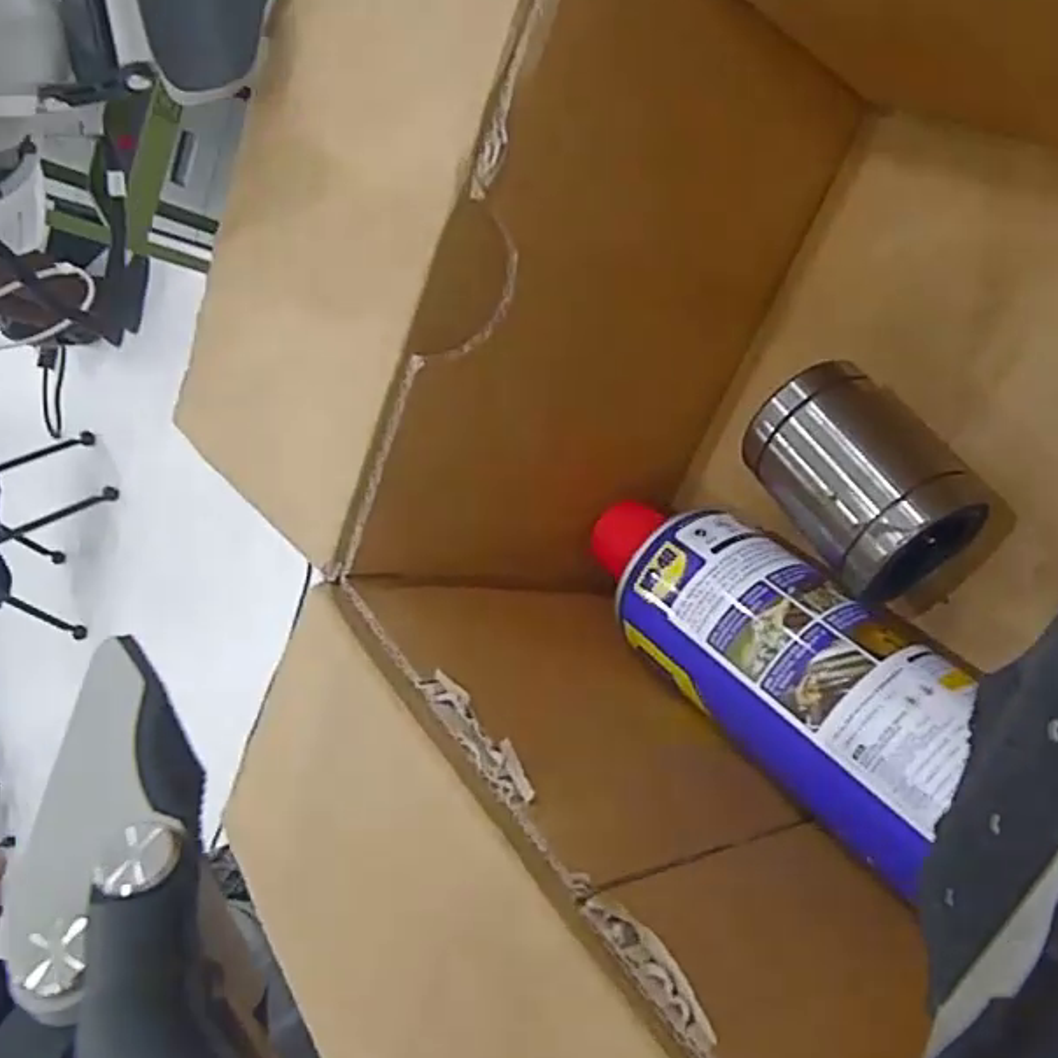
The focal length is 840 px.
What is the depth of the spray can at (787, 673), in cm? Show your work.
Real size ~ 6.0 cm
Opposite edges: (730, 737), (853, 601)
Size in pixels = sqrt((853 - 730)**2 + (737 - 601)**2) = 183 px
Distance = focal length * real size / size in pixels = 840 * 6.0 / 183 = 27.5 cm
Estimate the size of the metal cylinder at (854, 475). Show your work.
Real size ~ 8.2 cm
Opposite edges: (773, 394), (941, 563)
Size in pixels = sqrt((941 - 773)**2 + (563 - 394)**2) = 238 px
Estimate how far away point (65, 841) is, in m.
0.087
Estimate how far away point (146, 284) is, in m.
2.624
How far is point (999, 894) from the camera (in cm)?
8.1
